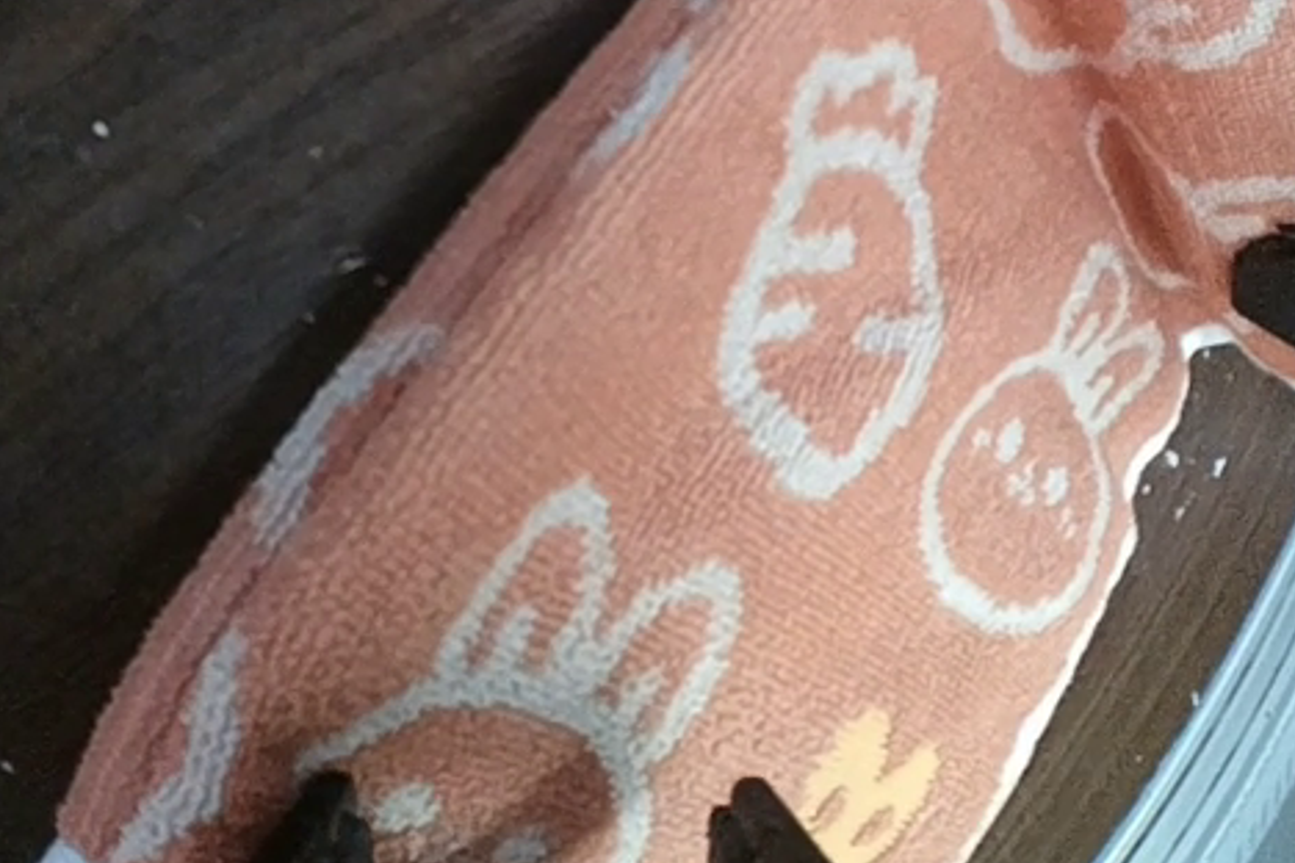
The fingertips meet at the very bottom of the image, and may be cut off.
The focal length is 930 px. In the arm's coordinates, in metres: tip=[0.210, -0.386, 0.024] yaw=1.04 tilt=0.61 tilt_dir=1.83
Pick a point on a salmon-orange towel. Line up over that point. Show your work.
Salmon-orange towel: at (723, 466)
Where the gripper would land: (525, 808)
Offset right in the image ≈ 0.025 m
Offset up in the image ≈ 0.039 m
Image right, in the arm's axes = (cos(yaw), sin(yaw)) = (cos(1.04), sin(1.04)) = (0.506, 0.862)
Image up, in the arm's axes = (-sin(yaw), cos(yaw)) = (-0.862, 0.506)
Move = offset right * image right + offset up * image up = 0.025 * (0.506, 0.862) + 0.039 * (-0.862, 0.506) = (-0.021, 0.041) m
Target = tip + move = (0.210, -0.386) + (-0.021, 0.041) = (0.189, -0.345) m
Distance to move = sqrt((-0.021)^2 + 0.041^2) = 0.046 m
Lined up already (within 0.02 m)? 0.046 >= 0.02, so no
